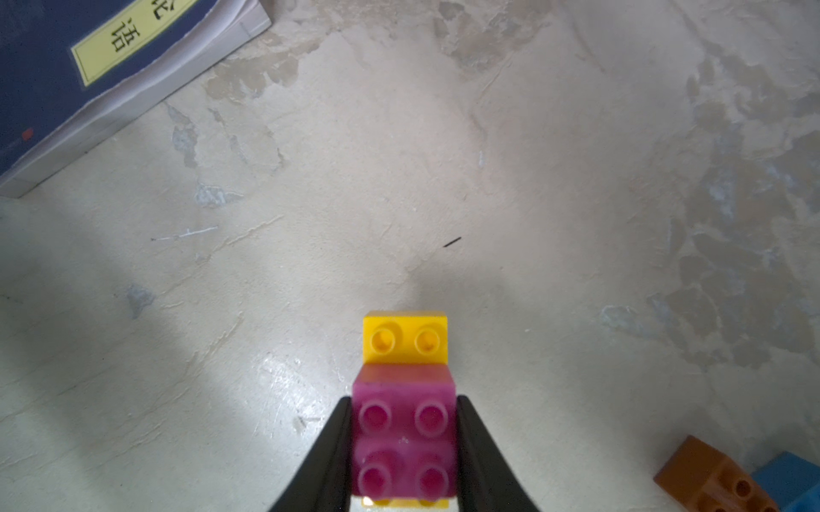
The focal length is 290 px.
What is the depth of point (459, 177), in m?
0.173
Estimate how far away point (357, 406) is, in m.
0.087
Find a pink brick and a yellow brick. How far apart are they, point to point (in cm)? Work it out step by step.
Pink brick: at (402, 395), depth: about 8.6 cm
Yellow brick: at (405, 336), depth: about 10.8 cm
Difference across the image: about 1.1 cm
Depth difference = 10.8 - 8.6 = 2.2 cm
Total distance = sqrt(difference across the image^2 + depth difference^2) = sqrt(1.1^2 + 2.2^2) = 2.5 cm
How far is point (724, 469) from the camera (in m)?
0.140
